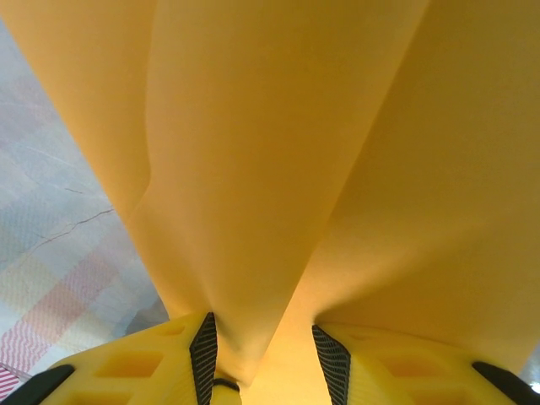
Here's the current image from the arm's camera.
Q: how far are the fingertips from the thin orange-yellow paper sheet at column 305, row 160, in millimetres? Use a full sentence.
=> The thin orange-yellow paper sheet at column 305, row 160 lies roughly 57 mm from the fingertips.
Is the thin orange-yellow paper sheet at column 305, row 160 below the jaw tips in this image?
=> No.
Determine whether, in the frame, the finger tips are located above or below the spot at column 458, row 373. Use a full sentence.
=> The finger tips appear above the spot at column 458, row 373 in the frame.
